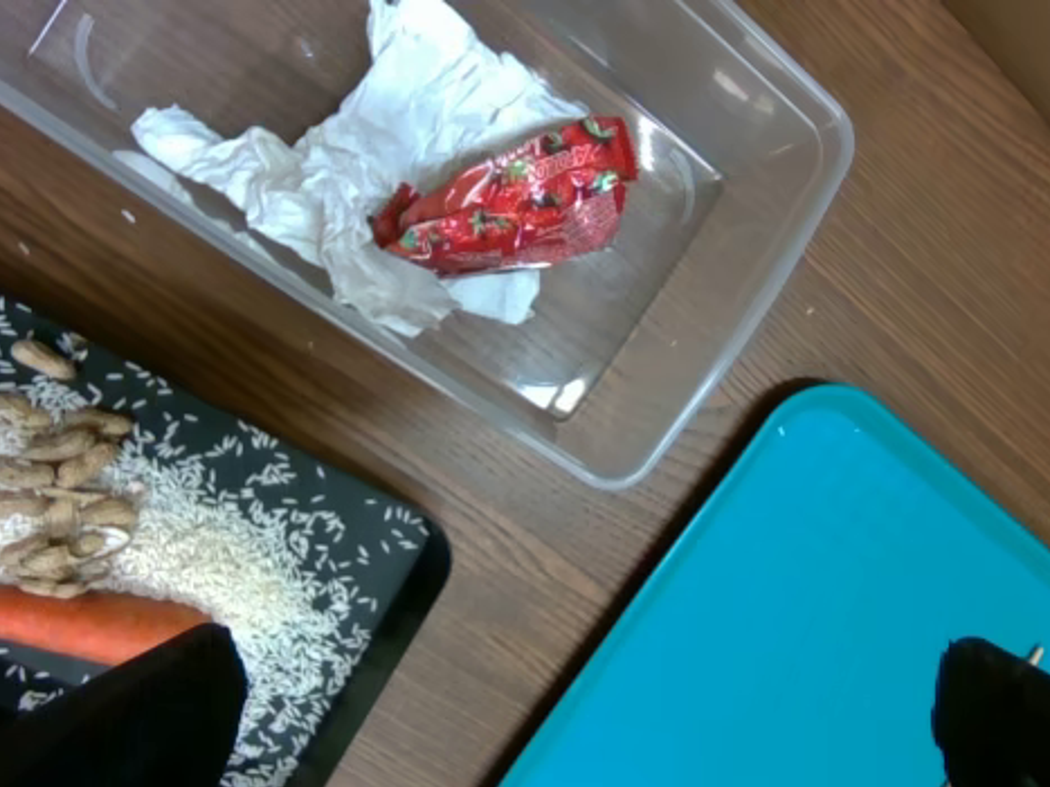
Operator: The carrot would vanish from the frame earliest under a pan in which direction, left or right?
1: right 2: left
Robot: 1
Operator: In a left-right flipped copy of this picture, which side would the carrot be on relative to the red wrapper, right or left?
1: left 2: right
Robot: 2
